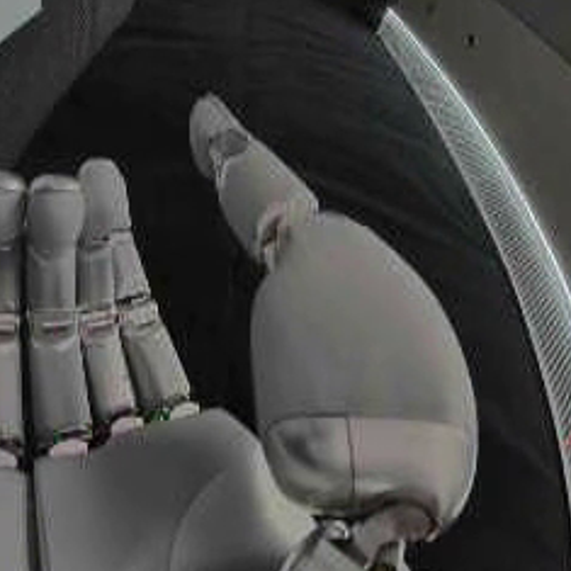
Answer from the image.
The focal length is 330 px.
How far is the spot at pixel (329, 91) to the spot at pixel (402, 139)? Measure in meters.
0.445 meters

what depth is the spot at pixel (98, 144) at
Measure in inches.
It's about 30.0 inches away.

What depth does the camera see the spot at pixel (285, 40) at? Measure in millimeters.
1630 millimeters.

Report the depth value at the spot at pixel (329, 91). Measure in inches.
60.1 inches, roughly.

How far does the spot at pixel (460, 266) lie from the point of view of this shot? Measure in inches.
51.6 inches.

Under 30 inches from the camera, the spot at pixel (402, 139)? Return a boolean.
False

